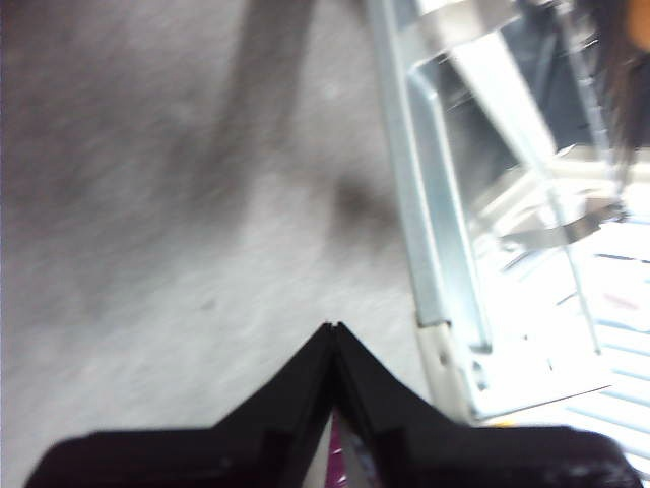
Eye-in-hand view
the point at (283, 55) depth (millimetres)	183
the point at (6, 69) camera range (millimetres)	112
estimated depth of the point at (76, 386) (millimetres)	136
sensor-to-point at (42, 153) distance (millimetres)	120
distance from the point at (189, 259) to the point at (76, 386) (millimetres)	51
